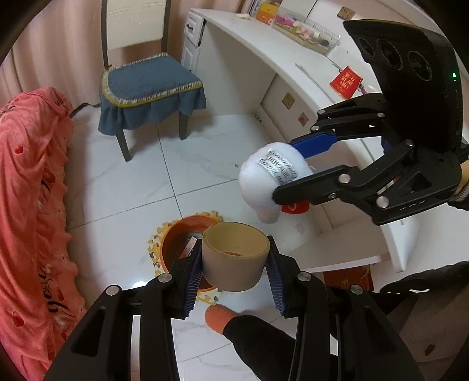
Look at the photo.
Operator: In a y-up frame laid over the photo, is the y component of the offset vector from the cardboard tape roll toward the orange sock at [219, 315] negative or positive?
Robot: Negative.
Operator: Discarding the one that sits higher in the picture, which of the orange sock at [219, 315] or the cardboard tape roll is kept?
Robot: The orange sock.
Operator: Would the cardboard tape roll need a longer hook than the orange sock at [219, 315] to pull it in to the camera?
Robot: No.
